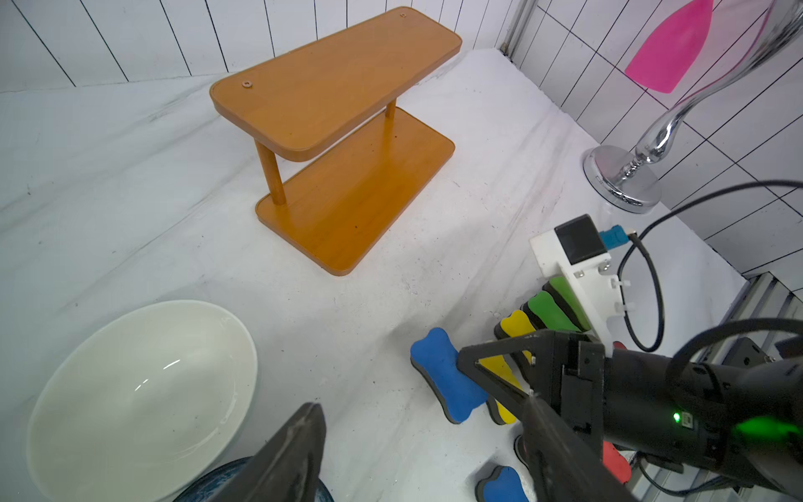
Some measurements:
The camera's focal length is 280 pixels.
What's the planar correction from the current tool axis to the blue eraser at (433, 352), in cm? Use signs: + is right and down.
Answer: 1.6, 9.0
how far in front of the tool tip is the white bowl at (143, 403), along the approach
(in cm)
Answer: 8.9
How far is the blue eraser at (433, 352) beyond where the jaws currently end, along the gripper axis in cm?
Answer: 11.4
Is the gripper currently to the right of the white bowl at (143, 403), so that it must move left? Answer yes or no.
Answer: Yes
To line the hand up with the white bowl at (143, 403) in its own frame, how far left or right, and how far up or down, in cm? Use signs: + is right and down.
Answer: -22.0, 11.6
